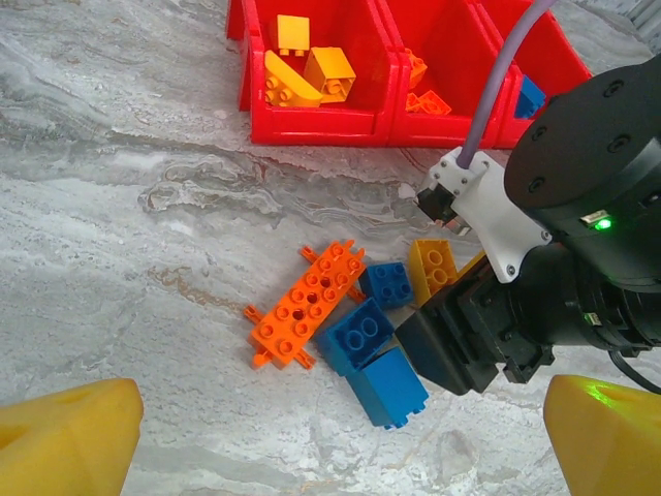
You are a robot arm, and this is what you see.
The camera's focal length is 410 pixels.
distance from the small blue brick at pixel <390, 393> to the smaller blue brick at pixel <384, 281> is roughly 8.2 cm
